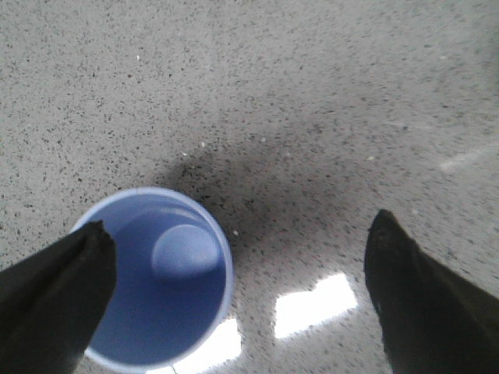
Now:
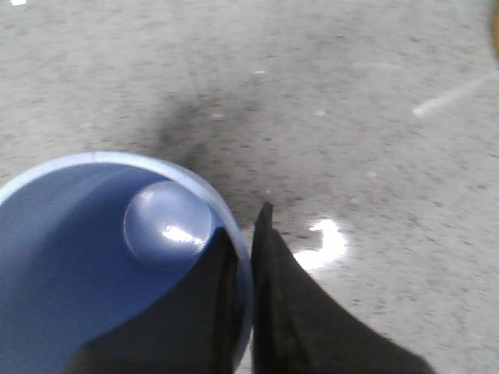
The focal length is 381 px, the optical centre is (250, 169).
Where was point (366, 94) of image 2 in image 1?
[408, 148]
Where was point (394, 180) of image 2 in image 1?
[433, 219]
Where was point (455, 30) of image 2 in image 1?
[478, 102]
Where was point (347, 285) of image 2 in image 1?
hidden
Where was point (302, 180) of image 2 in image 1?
[356, 215]
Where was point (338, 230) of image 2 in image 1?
hidden
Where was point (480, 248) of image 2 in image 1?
out of view
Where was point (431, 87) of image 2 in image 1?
[461, 145]
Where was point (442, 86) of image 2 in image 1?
[470, 144]
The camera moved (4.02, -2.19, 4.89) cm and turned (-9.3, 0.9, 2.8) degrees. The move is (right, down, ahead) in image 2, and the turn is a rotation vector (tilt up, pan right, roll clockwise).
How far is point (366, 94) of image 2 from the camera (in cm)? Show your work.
Same point in image 1: (408, 148)
Lens distortion: small
Without the rotation = (408, 148) rotated by (9.3, -0.9, -2.8) degrees = (402, 77)
Shift in x = 402 - 366 = 36 px
Pixels from centre = 402 - 250 = 152 px
Depth = (focal length * move right - pixels from centre * move ahead) / shift = (381 * 4.02 - 152 * 4.89) / 36 = (1531.62 - 743.28) / 36 = 788.34 / 36 = 21.9 cm
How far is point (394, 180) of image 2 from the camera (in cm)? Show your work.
Same point in image 1: (433, 219)
Lens distortion: small
Without the rotation = (433, 219) rotated by (9.3, -0.9, -2.8) degrees = (425, 148)
Shift in y = 148 - 180 = -32 px
Pixels from centre = 148 - 169 = -21 px
Depth = (focal length * move down - pixels from centre * move ahead) / shift = (381 * (-2.19) - (-21) * 4.89) / (-32) = (-834.39 - (-102.69)) / (-32) = -731.7 / (-32) = 22.9 cm
